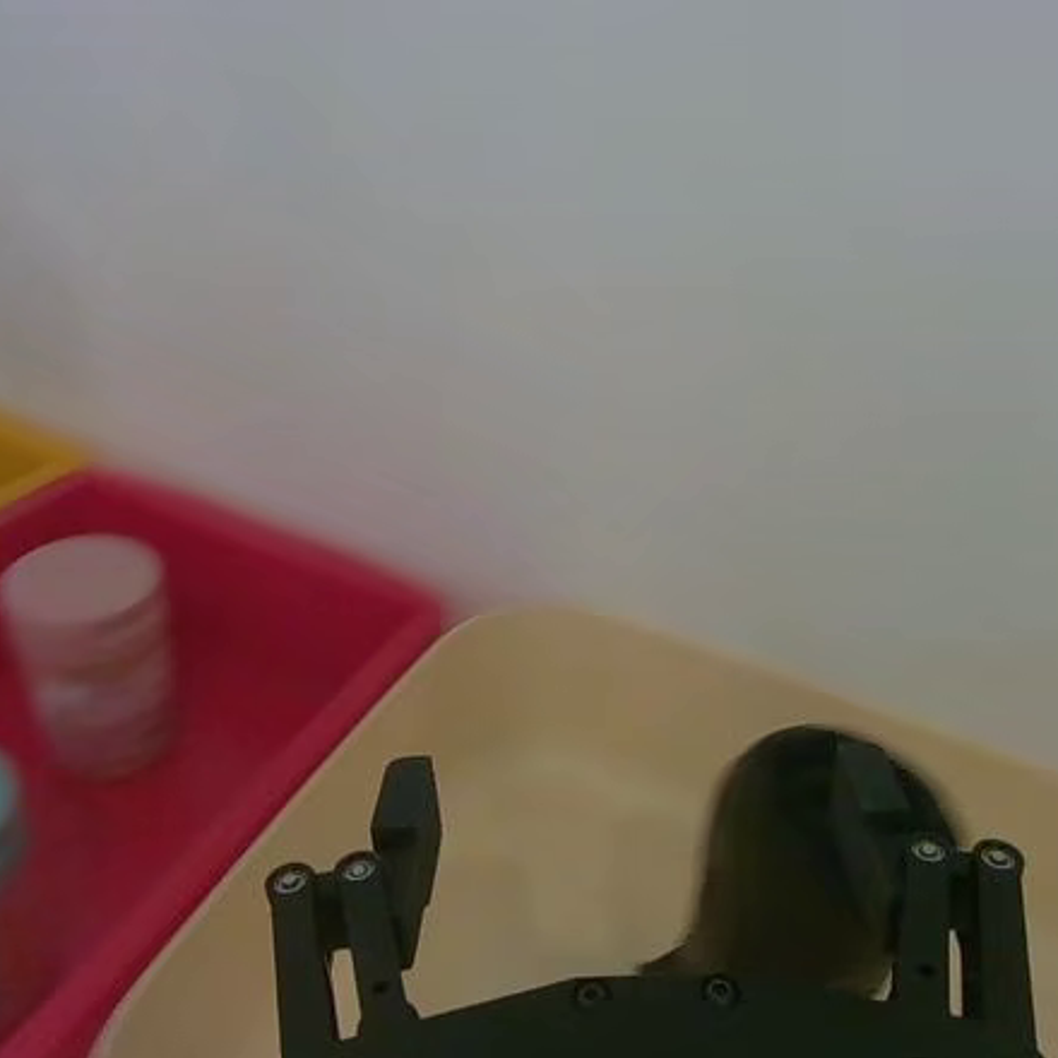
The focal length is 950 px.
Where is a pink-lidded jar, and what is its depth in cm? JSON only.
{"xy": [82, 602], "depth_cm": 30.3}
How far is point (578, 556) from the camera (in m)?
0.370
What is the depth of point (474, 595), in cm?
40.0
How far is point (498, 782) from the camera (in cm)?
38.0
